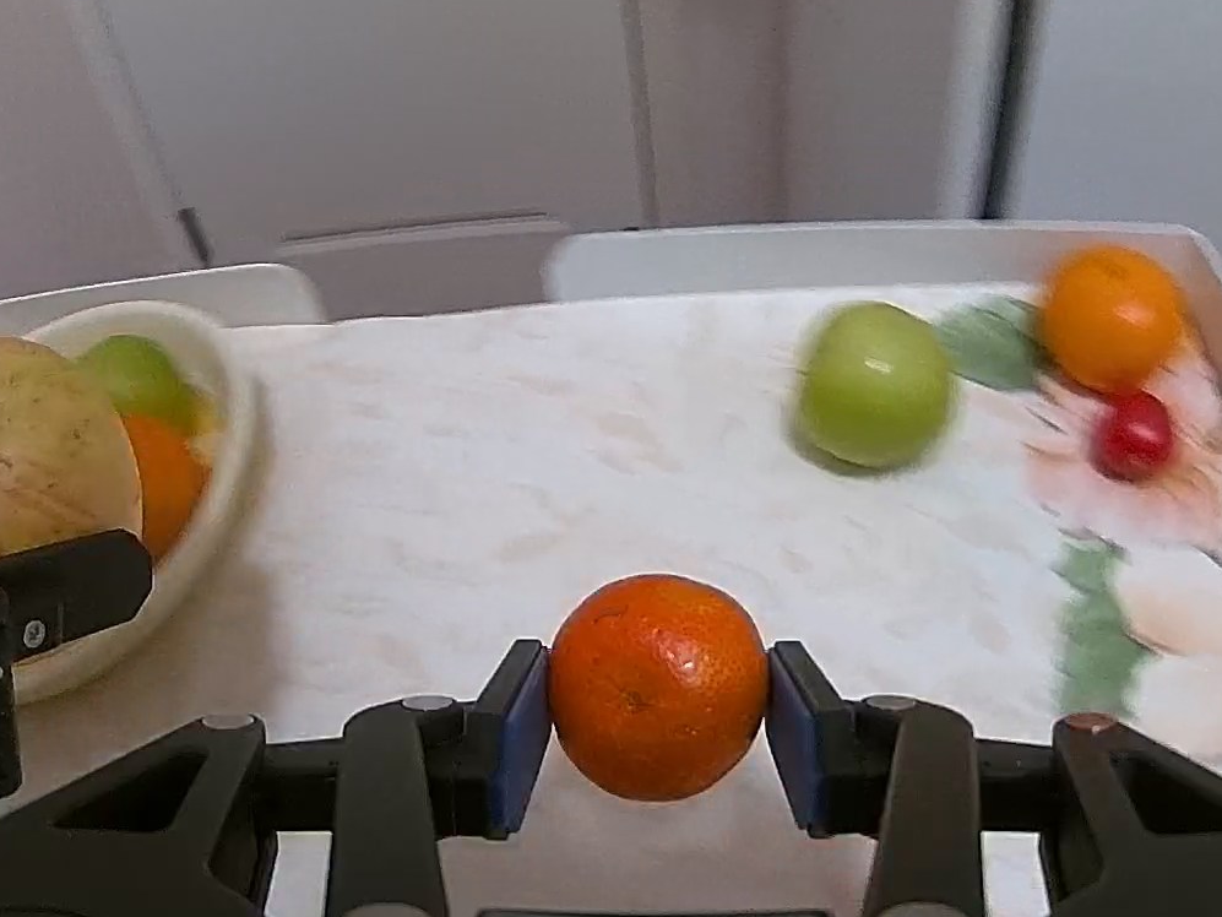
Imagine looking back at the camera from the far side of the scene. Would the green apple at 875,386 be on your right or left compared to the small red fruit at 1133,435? right
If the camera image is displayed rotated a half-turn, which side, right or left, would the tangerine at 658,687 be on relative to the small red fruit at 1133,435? right
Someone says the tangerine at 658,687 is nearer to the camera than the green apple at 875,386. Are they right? yes
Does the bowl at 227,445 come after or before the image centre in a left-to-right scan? before
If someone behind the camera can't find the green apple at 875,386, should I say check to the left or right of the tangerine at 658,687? right
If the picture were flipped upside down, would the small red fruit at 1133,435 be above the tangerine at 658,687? no
